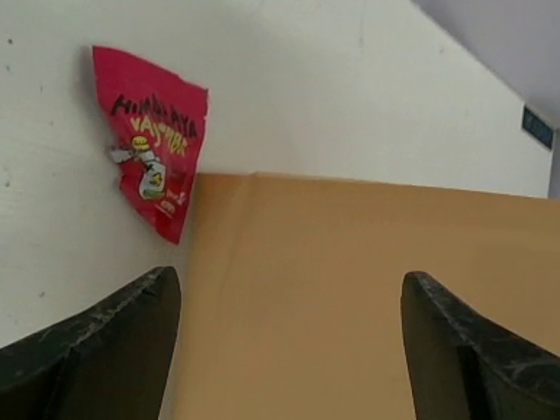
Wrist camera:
Depth of the spot at pixel (293, 361) from the viewer? about 29.4 cm
Depth of the spot at pixel (221, 3) from the viewer? about 39.0 cm
Depth of the spot at pixel (106, 404) from the viewer? about 10.0 cm
Depth of the spot at pixel (41, 251) from the viewer? about 31.5 cm
Depth of the spot at pixel (74, 229) from the viewer? about 32.8 cm
Depth of the spot at pixel (64, 251) from the viewer? about 32.4 cm
The spot at pixel (64, 251) to the spot at pixel (221, 3), how far? about 19.4 cm
How far do you reckon the spot at pixel (106, 404) is from the spot at pixel (74, 229)? about 24.5 cm
